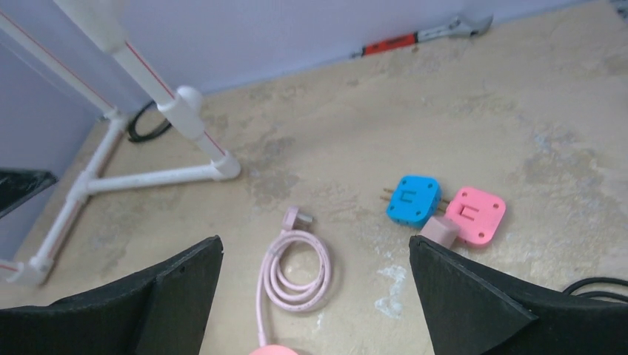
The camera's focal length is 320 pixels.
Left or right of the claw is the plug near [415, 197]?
That's right.
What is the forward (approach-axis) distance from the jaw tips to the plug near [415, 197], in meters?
Estimated 0.174 m.
